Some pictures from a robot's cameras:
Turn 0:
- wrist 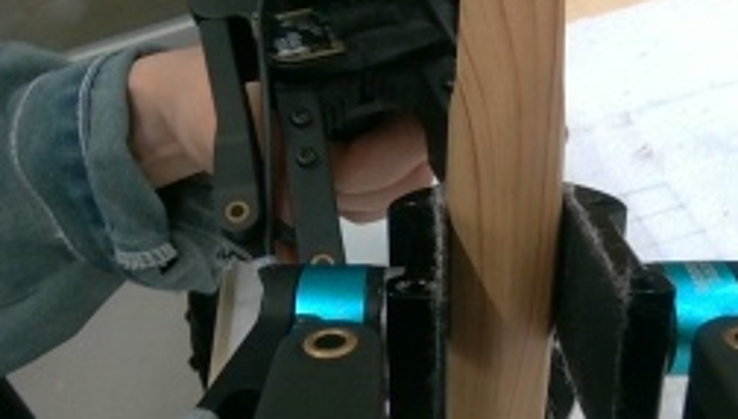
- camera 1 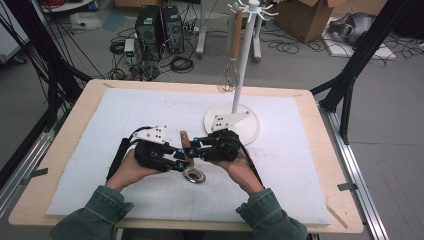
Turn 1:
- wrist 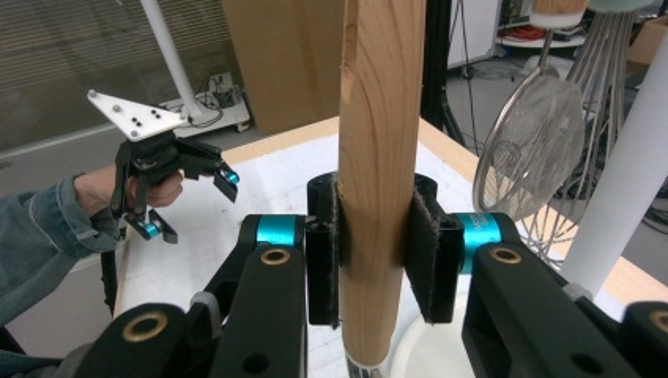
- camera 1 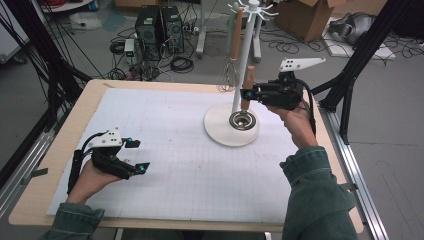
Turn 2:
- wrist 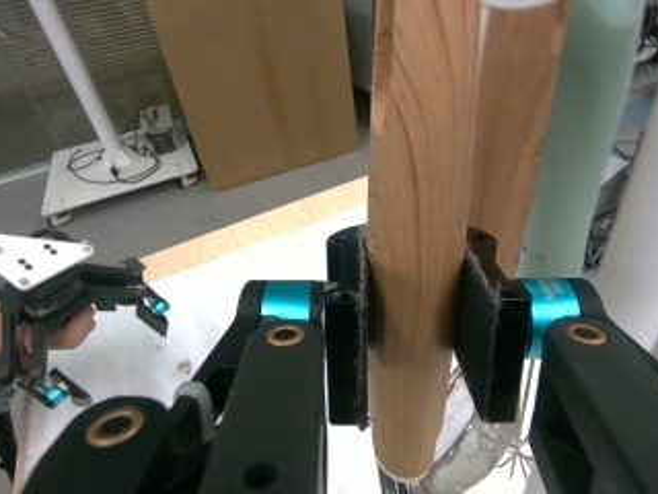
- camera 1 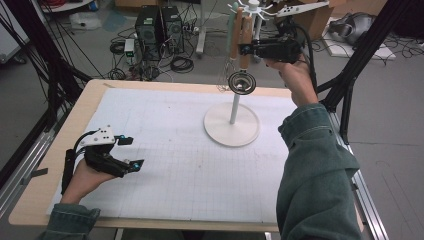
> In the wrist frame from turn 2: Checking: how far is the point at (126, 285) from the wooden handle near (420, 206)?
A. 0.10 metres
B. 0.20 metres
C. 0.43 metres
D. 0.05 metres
C. 0.43 metres
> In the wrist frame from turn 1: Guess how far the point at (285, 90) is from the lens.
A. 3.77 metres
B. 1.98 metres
B. 1.98 metres
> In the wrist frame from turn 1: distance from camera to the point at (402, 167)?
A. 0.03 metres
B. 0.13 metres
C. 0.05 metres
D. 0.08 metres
D. 0.08 metres
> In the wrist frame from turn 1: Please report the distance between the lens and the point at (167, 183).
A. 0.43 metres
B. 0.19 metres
A. 0.43 metres
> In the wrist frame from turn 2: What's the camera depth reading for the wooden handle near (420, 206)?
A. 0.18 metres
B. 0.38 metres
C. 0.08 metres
C. 0.08 metres
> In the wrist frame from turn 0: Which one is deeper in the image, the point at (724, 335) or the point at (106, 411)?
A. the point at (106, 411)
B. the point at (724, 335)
A. the point at (106, 411)
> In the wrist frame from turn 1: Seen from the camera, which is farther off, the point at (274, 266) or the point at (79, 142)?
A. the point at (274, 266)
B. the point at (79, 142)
B. the point at (79, 142)
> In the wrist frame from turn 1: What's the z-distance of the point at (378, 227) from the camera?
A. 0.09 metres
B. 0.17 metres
A. 0.09 metres
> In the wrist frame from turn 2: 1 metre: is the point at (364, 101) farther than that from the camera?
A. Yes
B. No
A. Yes
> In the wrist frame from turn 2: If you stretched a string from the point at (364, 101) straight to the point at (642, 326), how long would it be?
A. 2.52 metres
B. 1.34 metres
A. 2.52 metres
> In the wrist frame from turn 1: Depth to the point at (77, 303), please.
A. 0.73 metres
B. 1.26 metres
B. 1.26 metres
